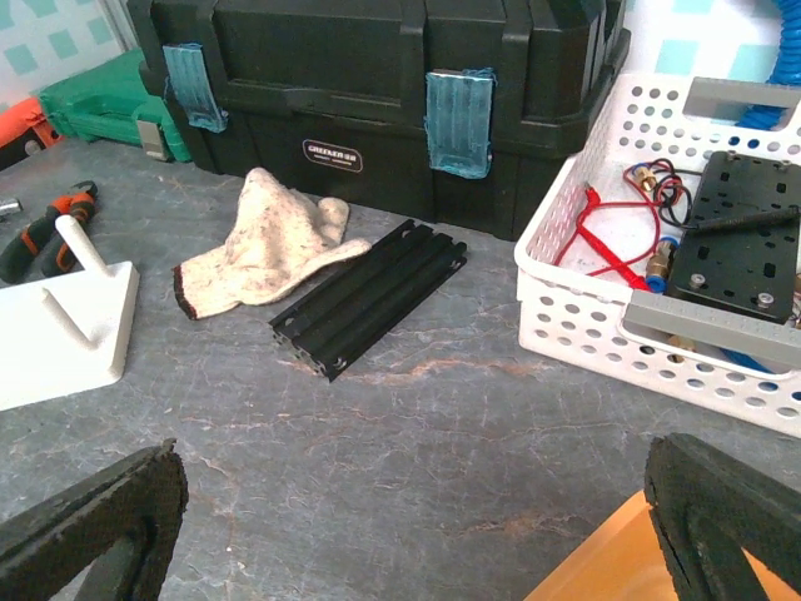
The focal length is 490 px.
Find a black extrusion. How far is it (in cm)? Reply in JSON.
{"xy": [329, 328], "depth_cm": 32.2}
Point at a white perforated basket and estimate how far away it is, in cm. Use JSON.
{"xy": [571, 312], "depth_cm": 27.1}
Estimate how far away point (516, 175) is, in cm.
34.4
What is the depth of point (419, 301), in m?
0.354
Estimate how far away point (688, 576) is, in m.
0.083
